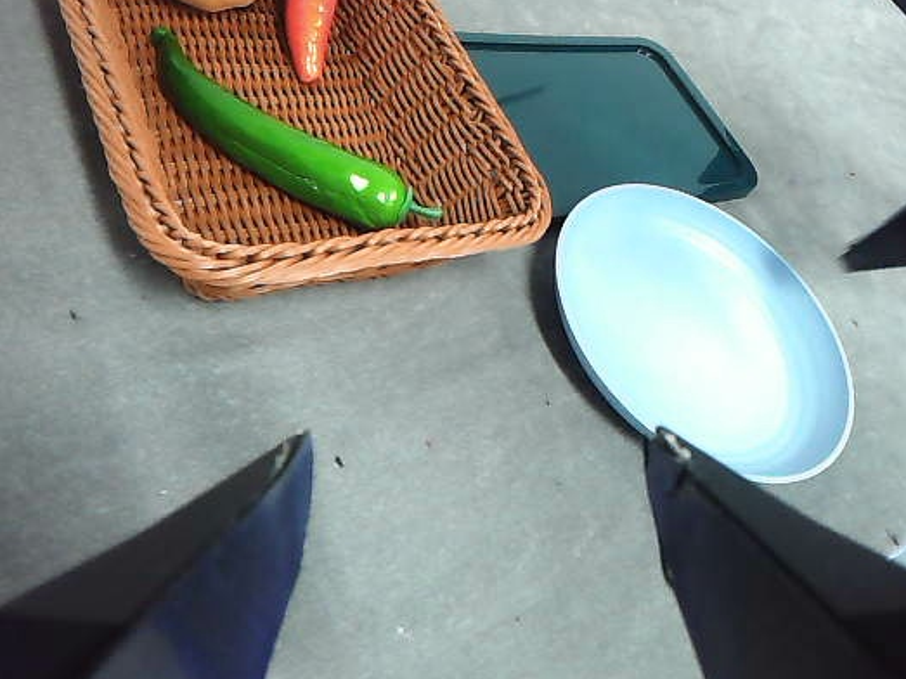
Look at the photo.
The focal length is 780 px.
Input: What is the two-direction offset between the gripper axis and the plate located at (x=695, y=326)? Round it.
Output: 13 cm to the right, 11 cm down.
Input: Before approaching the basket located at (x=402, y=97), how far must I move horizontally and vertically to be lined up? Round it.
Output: 4 cm to the left, 2 cm up.
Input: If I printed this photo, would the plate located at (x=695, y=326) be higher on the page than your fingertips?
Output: Yes.
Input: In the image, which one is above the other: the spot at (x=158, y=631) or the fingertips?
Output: The fingertips.
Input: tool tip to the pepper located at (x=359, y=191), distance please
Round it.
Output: 25 cm.
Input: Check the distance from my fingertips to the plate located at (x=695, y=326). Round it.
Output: 37 cm.
